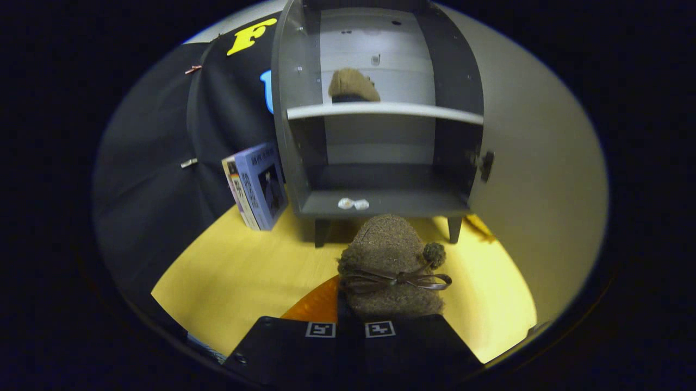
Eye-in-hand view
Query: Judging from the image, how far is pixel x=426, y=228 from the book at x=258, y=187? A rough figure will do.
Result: 45 centimetres
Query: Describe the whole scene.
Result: A wide-angle view shows a dark grey cabinet with an open front and short legs standing on a yellow surface, with a brown fuzzy item on its shelf. Books stand to its left in front of black cloth, and a pale panel is on the right. In the foreground, a brown fuzzy item with a bow sits by the black gripper, which has two square markers on it.
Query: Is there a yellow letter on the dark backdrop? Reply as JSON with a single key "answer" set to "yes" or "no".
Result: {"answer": "yes"}
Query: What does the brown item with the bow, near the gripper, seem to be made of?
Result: It seems to be made of a fuzzy, woolly fabric.
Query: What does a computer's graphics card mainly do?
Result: It processes and produces the images shown on the screen.
